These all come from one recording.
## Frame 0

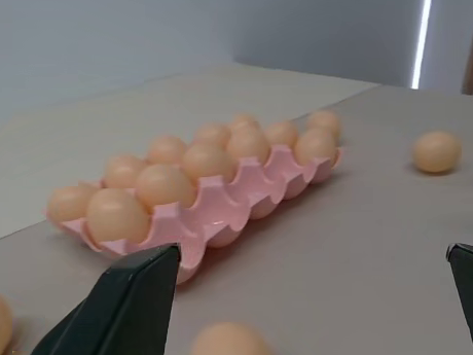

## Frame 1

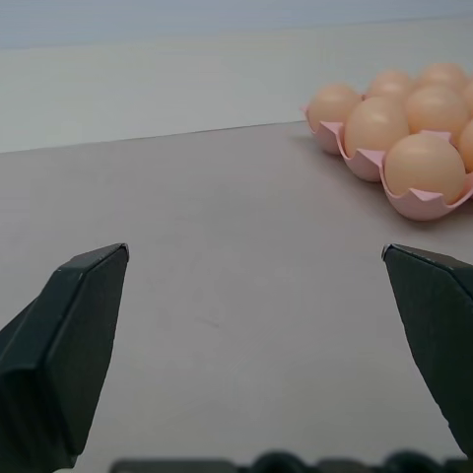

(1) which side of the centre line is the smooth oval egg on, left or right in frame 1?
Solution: right
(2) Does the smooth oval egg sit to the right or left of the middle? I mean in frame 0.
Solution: left
